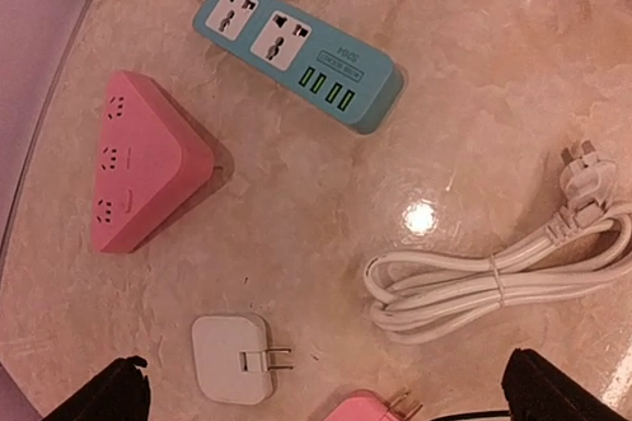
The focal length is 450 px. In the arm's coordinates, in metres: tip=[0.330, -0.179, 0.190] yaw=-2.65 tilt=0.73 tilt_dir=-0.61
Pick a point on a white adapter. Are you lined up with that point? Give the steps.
White adapter: pixel (235, 364)
Spot straight below the gripper: (426, 299)
Offset right in the picture ~ -0.133 m
Offset up in the picture ~ -0.052 m
Picture right, in the arm's axes = (cos(yaw), sin(yaw)) = (cos(-2.65), sin(-2.65)) = (-0.882, -0.472)
Picture up, in the arm's axes = (-sin(yaw), cos(yaw)) = (0.472, -0.882)
Move = offset right * picture right + offset up * picture up = -0.133 * (-0.882, -0.472) + (-0.052) * (0.472, -0.882) = (0.093, 0.109) m
New position = tip + move = (0.330, -0.179) + (0.093, 0.109) = (0.423, -0.070) m
Length of the move = sqrt(0.093**2 + 0.109**2) = 0.143 m
Lined up (within 0.02 m)? 0.143 >= 0.02, so no
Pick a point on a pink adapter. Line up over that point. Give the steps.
Pink adapter: pixel (154, 160)
Spot straight below the gripper: (426, 299)
Offset right in the picture ~ -0.177 m
Offset up in the picture ~ 0.089 m
Picture right, in the arm's axes = (cos(yaw), sin(yaw)) = (cos(-2.65), sin(-2.65)) = (-0.882, -0.472)
Picture up, in the arm's axes = (-sin(yaw), cos(yaw)) = (0.472, -0.882)
Move = offset right * picture right + offset up * picture up = -0.177 * (-0.882, -0.472) + 0.089 * (0.472, -0.882) = (0.198, 0.005) m
New position = tip + move = (0.330, -0.179) + (0.198, 0.005) = (0.528, -0.174) m
Length of the move = sqrt(0.198**2 + 0.005**2) = 0.198 m
Lined up to begin with (within 0.02 m)? 0.198 >= 0.02, so no
